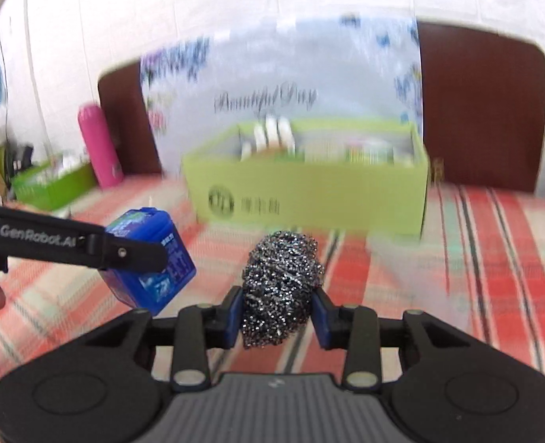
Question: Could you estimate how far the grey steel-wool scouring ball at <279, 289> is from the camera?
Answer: 5.1 inches

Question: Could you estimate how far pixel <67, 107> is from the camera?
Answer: 24.7 inches

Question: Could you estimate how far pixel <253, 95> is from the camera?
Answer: 16.9 inches

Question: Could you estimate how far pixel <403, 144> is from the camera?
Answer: 14.7 inches

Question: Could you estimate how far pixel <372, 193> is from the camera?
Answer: 10.7 inches

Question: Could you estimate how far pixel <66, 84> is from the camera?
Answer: 23.1 inches

